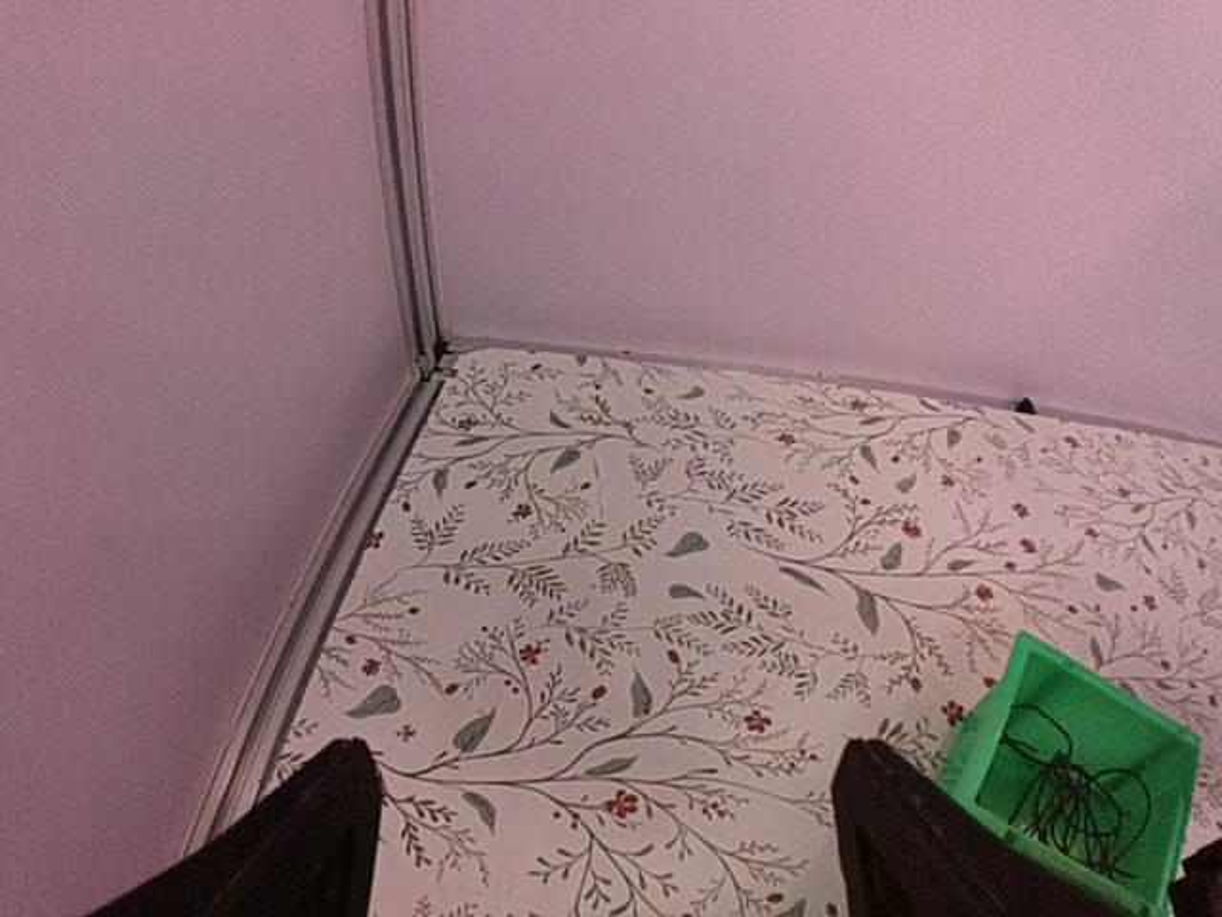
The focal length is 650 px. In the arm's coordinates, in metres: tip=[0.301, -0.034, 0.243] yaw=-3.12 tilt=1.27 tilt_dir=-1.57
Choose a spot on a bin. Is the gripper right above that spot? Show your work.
Bin: at (993, 736)
Where the gripper would land: below the image
Offset right in the image ≈ 0.192 m
Offset up in the image ≈ 0.057 m
Image right, in the arm's axes = (cos(yaw), sin(yaw)) = (cos(-3.12), sin(-3.12)) = (-1.000, -0.022)
Image up, in the arm's axes = (-sin(yaw), cos(yaw)) = (0.022, -1.000)
Move = offset right × image right + offset up × image up = 0.192 × (-1.000, -0.022) + 0.057 × (0.022, -1.000) = (-0.191, -0.061) m
Goal = tip + move = (0.301, -0.034) + (-0.191, -0.061) = (0.110, -0.095) m
Distance to move = √((-0.191)² + (-0.061)²) = 0.201 m
Lined up (within 0.02 m)? 0.201 ≥ 0.02, so no
